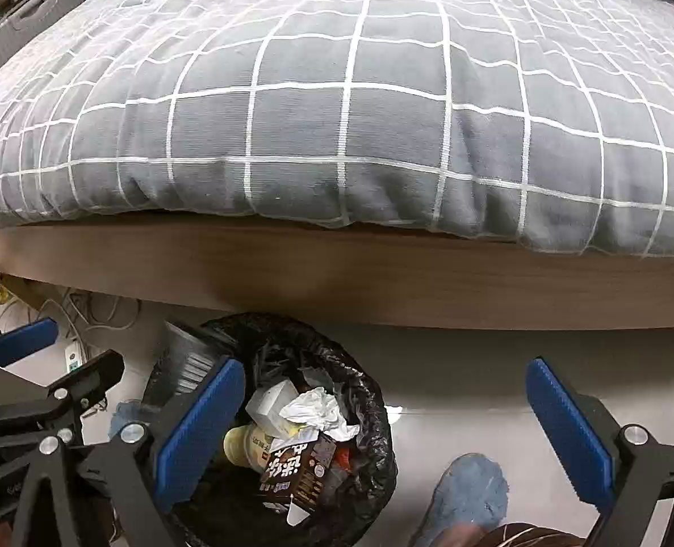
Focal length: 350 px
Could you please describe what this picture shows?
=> A bin lined with a black bag and holding some rubbish stands on a pale floor beside a bed with grey and white checked bedding, with black gripper parts with blue pads at the edges of the view.
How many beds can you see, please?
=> There is one bed in view.
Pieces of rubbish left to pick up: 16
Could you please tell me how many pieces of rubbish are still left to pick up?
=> There are 16 pieces of rubbish left to pick up.
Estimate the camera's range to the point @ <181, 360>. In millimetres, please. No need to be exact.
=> 364 mm.
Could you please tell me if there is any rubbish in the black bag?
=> Yes, there is.
